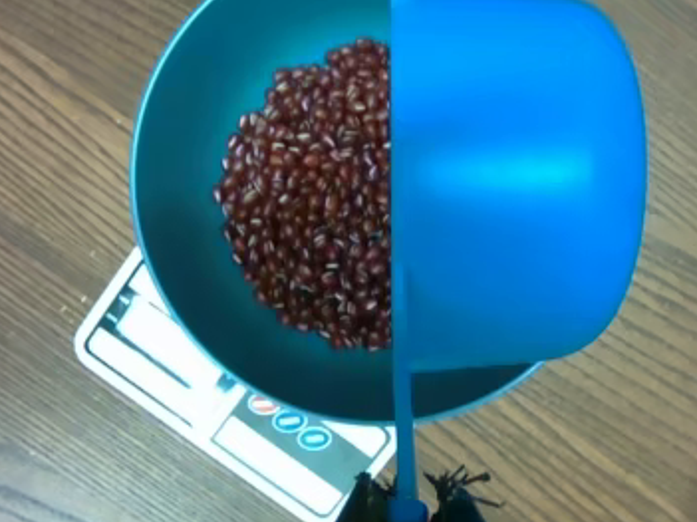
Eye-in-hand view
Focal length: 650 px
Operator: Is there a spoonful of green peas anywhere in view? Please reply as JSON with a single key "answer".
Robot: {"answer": "no"}
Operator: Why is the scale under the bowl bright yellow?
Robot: The scale isn't yellow; it is white with some grey parts.
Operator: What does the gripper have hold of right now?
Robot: A blue scoop, by its handle
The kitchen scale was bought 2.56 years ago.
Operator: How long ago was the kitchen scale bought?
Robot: 2.56 years ago
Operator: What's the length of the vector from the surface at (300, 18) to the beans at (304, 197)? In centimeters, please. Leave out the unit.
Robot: 6.9
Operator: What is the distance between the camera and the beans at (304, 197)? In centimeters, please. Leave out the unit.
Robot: 27.0
